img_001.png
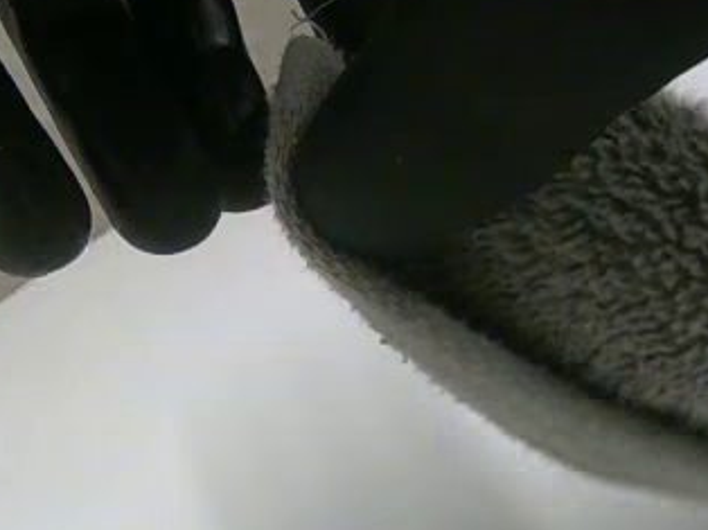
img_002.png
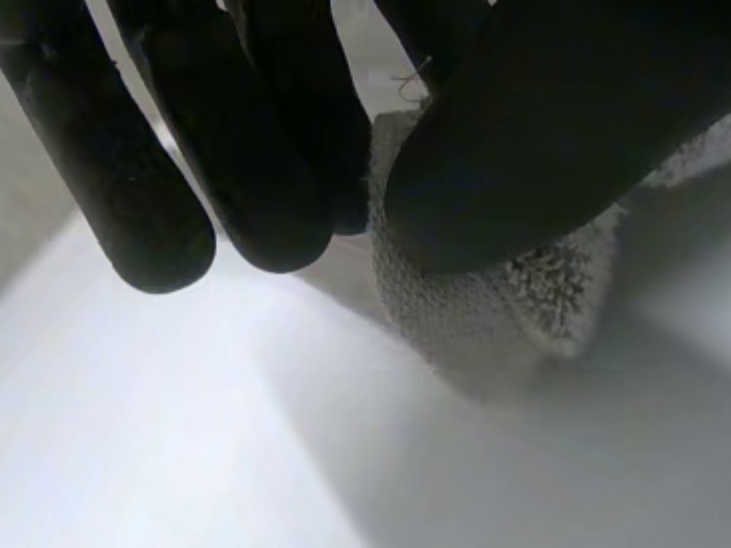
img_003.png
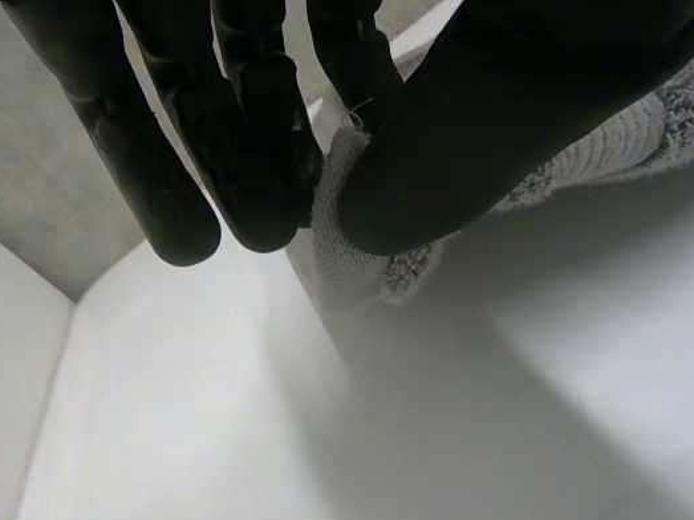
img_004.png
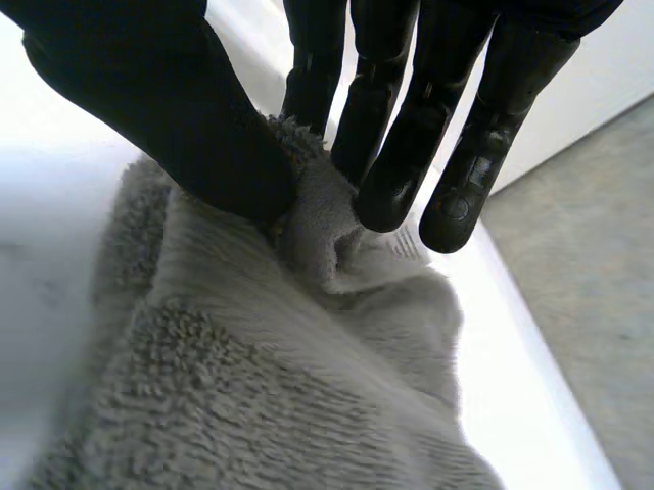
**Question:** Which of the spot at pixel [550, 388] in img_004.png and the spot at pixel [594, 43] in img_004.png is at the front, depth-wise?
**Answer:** the spot at pixel [550, 388] in img_004.png

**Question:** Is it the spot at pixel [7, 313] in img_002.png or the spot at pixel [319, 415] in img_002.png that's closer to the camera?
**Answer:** the spot at pixel [319, 415] in img_002.png

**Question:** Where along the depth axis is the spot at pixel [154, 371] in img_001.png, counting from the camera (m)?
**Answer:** 0.447 meters

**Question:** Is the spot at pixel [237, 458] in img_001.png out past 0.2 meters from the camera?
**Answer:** yes

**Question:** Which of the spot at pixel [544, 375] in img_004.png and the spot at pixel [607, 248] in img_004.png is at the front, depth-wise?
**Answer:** the spot at pixel [544, 375] in img_004.png

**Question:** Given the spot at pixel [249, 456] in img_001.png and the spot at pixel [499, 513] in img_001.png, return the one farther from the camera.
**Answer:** the spot at pixel [249, 456] in img_001.png

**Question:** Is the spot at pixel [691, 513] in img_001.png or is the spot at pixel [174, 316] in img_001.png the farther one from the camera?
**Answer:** the spot at pixel [174, 316] in img_001.png

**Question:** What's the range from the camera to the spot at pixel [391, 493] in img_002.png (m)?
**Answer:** 0.205 meters

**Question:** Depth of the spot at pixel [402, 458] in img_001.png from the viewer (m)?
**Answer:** 0.312 meters

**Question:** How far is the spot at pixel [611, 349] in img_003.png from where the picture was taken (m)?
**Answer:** 0.182 meters

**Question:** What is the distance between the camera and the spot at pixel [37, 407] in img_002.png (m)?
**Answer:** 0.418 meters

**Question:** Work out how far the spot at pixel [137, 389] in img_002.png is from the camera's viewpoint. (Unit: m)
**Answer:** 0.348 meters

